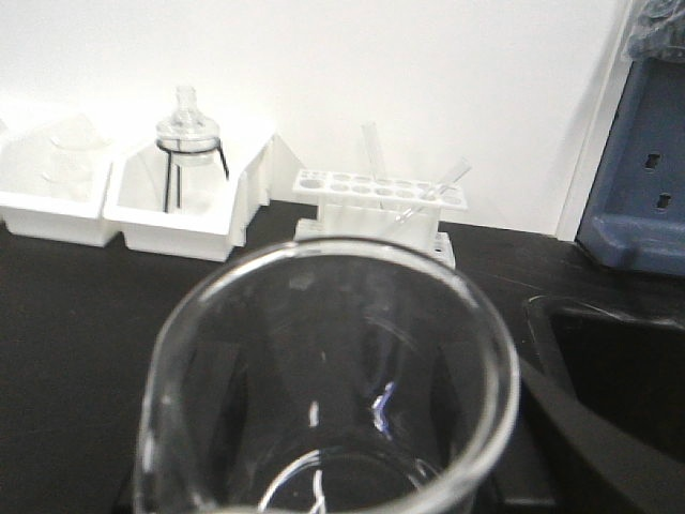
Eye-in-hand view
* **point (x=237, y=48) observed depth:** 0.76 m.
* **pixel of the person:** Not visible.
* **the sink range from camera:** 0.69 m.
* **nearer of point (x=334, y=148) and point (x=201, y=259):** Point (x=201, y=259).
